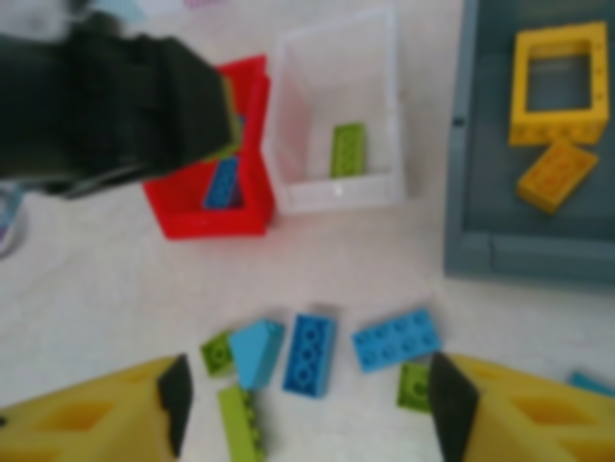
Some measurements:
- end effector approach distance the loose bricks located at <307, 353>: 171 millimeters
